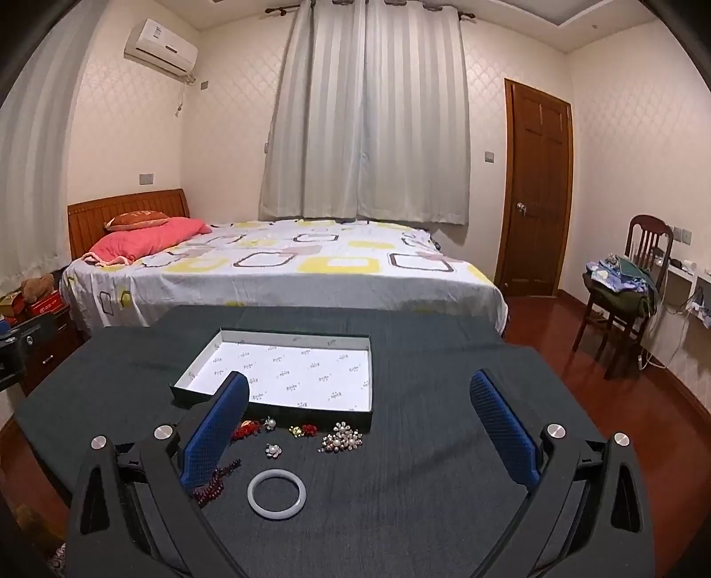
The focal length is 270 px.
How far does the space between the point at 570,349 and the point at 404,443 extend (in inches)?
66.21

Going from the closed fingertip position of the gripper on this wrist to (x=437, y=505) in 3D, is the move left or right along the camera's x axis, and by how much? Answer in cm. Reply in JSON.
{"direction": "right", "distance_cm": 9.4}

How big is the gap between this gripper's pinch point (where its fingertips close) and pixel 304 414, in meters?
0.271

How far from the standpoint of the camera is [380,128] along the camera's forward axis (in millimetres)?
1722

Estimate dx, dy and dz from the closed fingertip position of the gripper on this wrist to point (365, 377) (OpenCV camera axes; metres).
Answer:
(0.011, 0.106, 0.348)

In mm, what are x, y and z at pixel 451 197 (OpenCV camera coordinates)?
(710, -779, 1923)

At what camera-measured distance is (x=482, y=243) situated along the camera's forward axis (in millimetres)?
2131

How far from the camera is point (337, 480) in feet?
0.955

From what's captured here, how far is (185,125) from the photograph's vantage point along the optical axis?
1720 mm

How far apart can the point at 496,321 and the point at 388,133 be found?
1618mm

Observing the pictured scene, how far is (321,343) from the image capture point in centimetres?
53.9

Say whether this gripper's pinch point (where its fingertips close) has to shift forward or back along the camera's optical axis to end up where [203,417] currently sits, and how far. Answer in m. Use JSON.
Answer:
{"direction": "back", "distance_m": 0.055}

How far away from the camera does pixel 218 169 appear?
193.4cm

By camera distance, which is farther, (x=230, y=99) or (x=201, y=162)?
(x=201, y=162)

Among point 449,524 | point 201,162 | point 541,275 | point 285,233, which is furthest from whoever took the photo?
point 541,275

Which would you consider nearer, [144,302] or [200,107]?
[144,302]

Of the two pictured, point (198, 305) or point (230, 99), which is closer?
point (198, 305)

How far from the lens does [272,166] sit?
1.872 metres

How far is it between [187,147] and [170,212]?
24.81 inches

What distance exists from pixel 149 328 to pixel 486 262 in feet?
7.841

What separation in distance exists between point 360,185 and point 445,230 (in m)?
0.759

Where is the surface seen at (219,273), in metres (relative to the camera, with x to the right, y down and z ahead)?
(-0.455, -0.081, 0.805)

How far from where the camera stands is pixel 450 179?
73.49 inches

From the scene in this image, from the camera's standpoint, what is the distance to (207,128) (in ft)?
5.777

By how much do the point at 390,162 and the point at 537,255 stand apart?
5.166 feet

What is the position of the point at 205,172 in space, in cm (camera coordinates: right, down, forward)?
(-135.7, -110.3, 193.7)

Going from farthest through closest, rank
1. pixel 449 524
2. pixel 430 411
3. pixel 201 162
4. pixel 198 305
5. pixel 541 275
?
pixel 541 275, pixel 201 162, pixel 198 305, pixel 430 411, pixel 449 524
